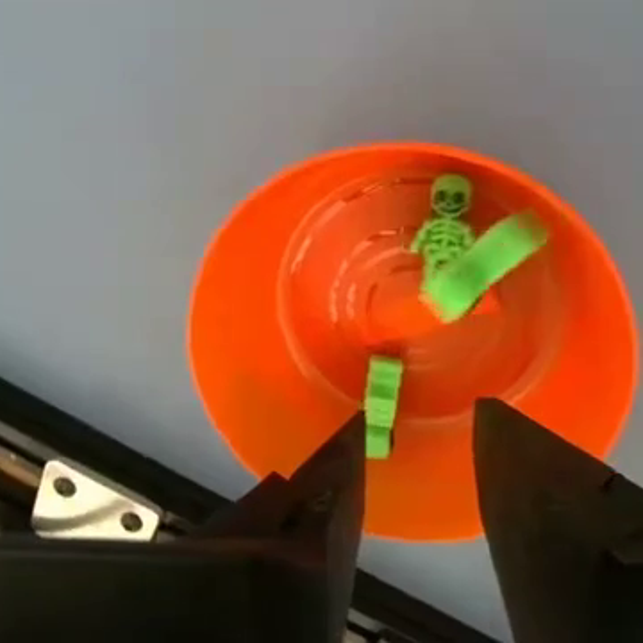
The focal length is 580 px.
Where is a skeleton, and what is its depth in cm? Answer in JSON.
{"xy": [443, 240], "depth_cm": 16.7}
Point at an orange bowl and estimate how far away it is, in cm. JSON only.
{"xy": [308, 261], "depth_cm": 19.2}
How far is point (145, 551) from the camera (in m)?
0.035
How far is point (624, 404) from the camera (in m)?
0.140
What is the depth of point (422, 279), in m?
0.189
